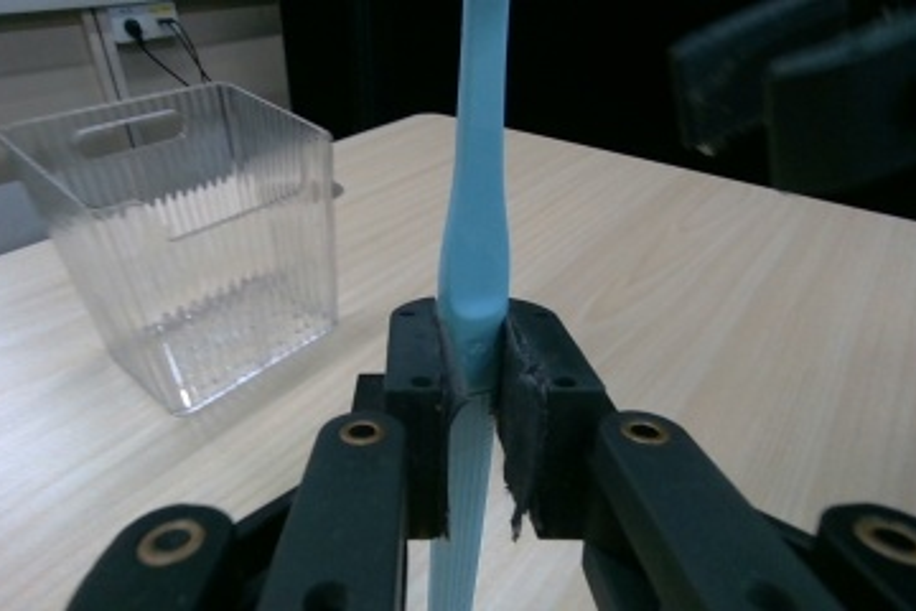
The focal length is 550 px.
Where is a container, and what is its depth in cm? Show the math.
Location: (176, 179)
Opposite edges: (143, 96), (278, 359)
Size in pixels = sqrt((278 - 143)^2 + (359 - 96)^2) = 296 px
Real size: about 14.0 cm
Distance = focal length * real size / size in pixels = 550 * 14.0 / 296 = 26.0 cm
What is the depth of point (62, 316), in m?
0.306
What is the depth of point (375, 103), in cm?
133.4
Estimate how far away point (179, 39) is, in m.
1.336
